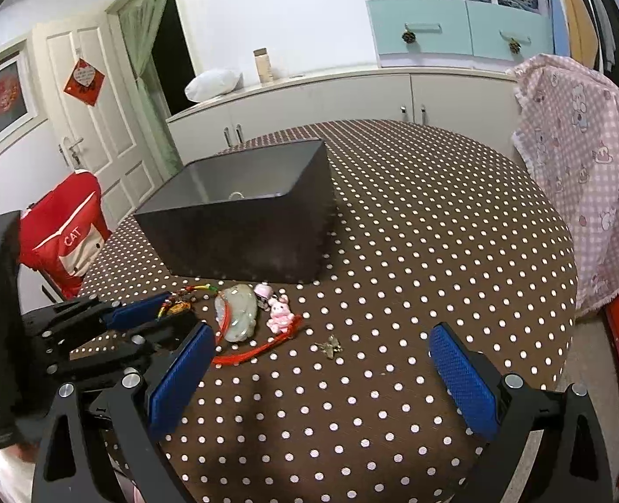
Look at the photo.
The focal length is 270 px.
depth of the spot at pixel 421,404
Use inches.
roughly 4in
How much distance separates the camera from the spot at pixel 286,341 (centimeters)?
roughly 15cm
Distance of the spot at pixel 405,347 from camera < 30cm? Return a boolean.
true
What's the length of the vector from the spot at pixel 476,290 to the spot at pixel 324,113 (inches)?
roughly 37in
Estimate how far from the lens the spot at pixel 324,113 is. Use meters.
roughly 0.92m
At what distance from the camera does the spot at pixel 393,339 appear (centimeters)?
roughly 14cm
